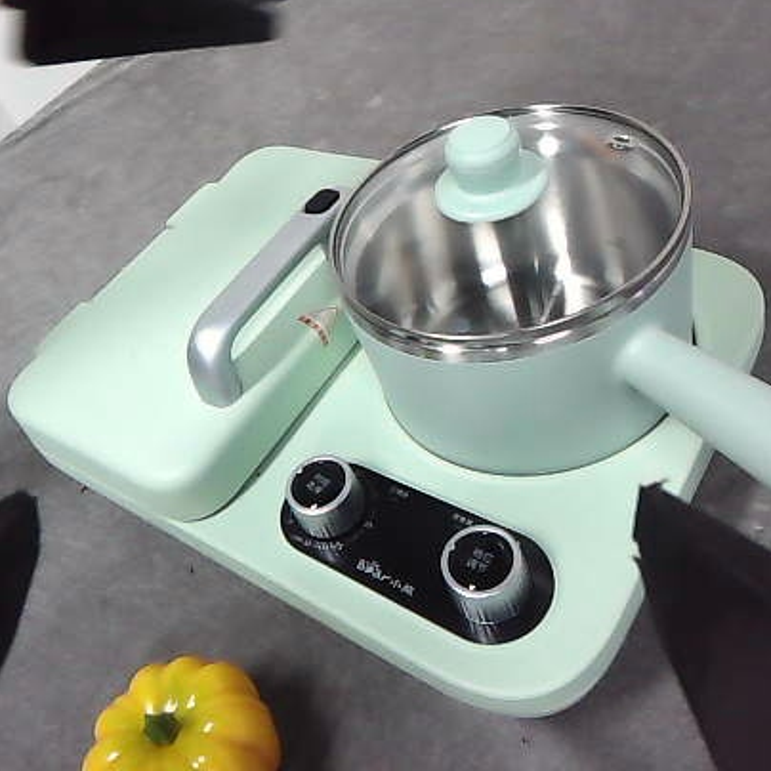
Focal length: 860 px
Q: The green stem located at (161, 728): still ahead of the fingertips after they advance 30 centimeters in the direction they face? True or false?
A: False
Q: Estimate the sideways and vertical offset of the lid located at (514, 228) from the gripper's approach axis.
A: Right: 7.6 centimeters, down: 2.9 centimeters
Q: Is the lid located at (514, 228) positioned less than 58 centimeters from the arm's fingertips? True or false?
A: True
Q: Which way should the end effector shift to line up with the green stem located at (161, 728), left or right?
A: left
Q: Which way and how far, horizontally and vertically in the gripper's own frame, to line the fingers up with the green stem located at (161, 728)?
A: Left: 7.2 centimeters, down: 21.6 centimeters
